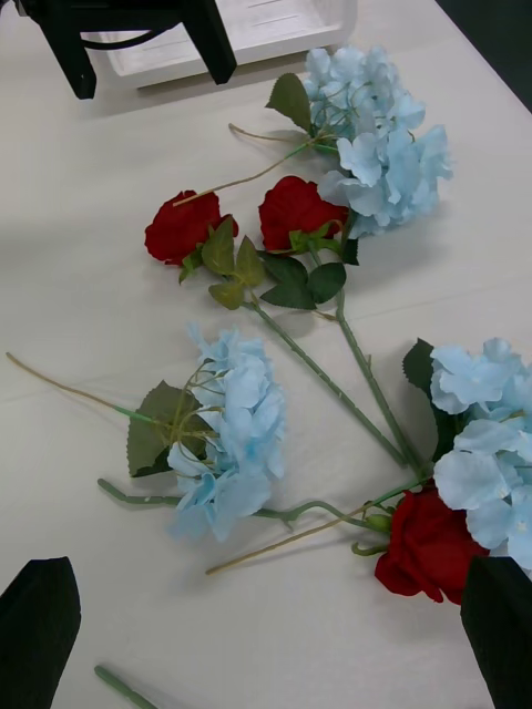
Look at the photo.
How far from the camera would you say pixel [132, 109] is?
From the lens, pixel [132, 109] is about 626 millimeters away.

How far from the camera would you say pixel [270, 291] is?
From the lens, pixel [270, 291] is about 414 millimeters away.

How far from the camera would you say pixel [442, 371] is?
From the lens, pixel [442, 371] is about 294 millimeters away.

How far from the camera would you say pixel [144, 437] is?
From the lens, pixel [144, 437] is about 373 millimeters away.

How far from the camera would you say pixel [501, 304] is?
From the lens, pixel [501, 304] is about 416 millimeters away.

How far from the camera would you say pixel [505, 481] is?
From the lens, pixel [505, 481] is about 251 millimeters away.

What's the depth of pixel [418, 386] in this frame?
The camera sees pixel [418, 386] at a depth of 327 millimeters.

